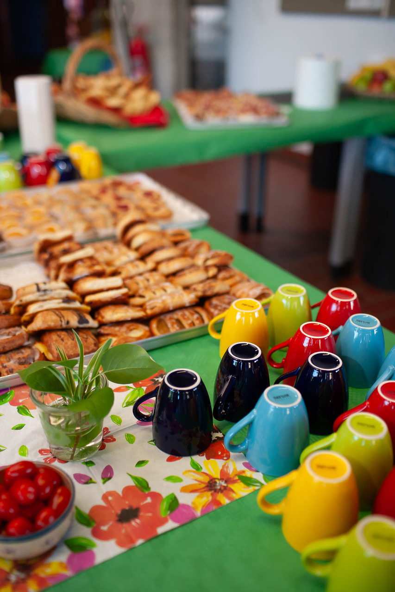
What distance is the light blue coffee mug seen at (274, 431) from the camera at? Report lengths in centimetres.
about 86 centimeters
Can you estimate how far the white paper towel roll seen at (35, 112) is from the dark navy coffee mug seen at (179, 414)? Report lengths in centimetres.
about 133 centimeters
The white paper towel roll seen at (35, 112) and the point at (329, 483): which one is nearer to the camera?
the point at (329, 483)
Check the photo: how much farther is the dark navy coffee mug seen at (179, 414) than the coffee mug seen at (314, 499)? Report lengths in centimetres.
about 12 centimeters
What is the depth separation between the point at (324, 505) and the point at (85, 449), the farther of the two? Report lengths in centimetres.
about 15 centimeters
